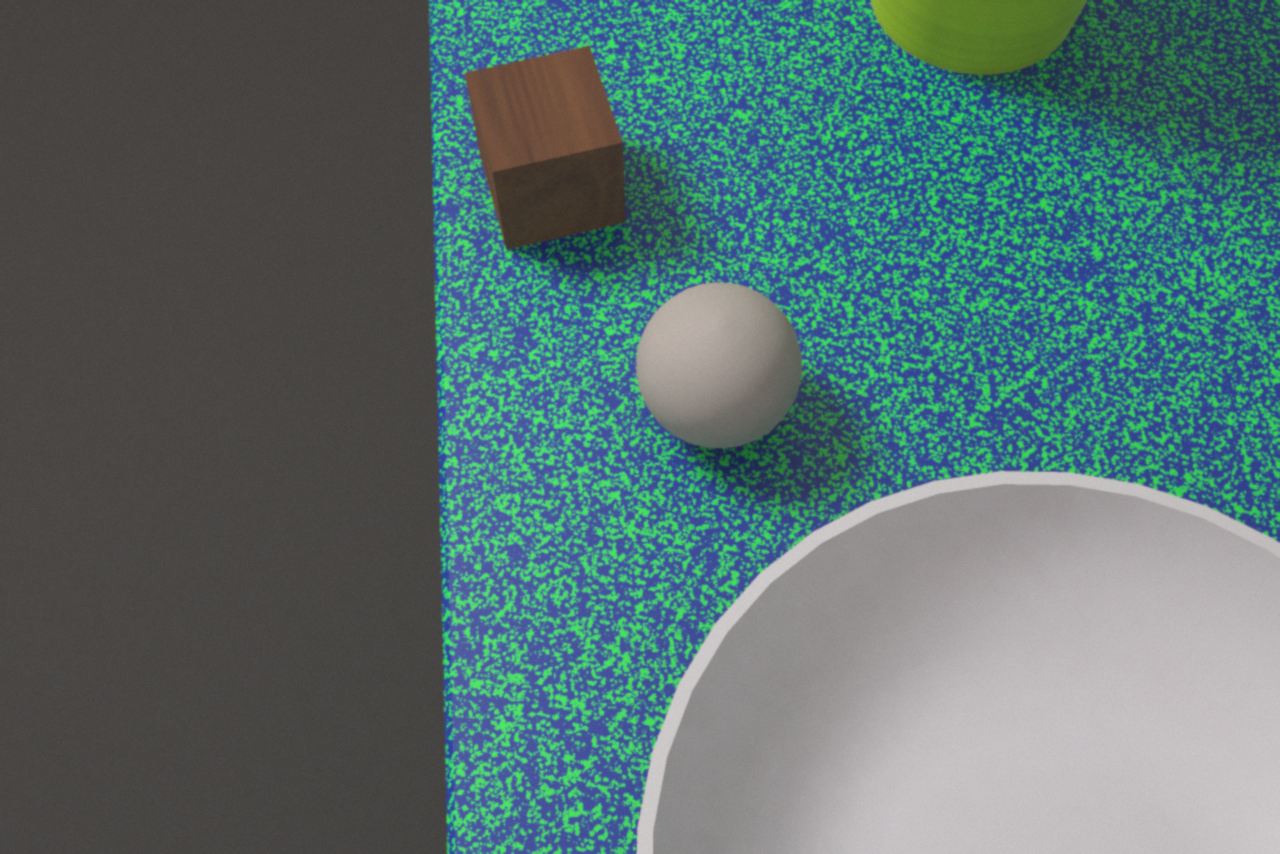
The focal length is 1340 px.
What's the camera depth reading for the block near column 548, row 146?
A) 718 millimetres
B) 337 millimetres
B)
What's the straight distance from the block near column 548, row 146 over to the ball near column 719, row 365?
A) 39 millimetres
B) 78 millimetres
C) 153 millimetres
B)
quick q: the ball near column 719, row 365 under 460 millimetres from the cam?
A) Yes
B) No
A)
Camera distance of the spot at column 825, row 355?
A) 223 millimetres
B) 143 millimetres
C) 541 millimetres
D) 347 millimetres
D)
What's the distance to the spot at column 752, row 852 from the camera position?
A) 278 millimetres
B) 40 millimetres
C) 77 millimetres
D) 146 millimetres
A)
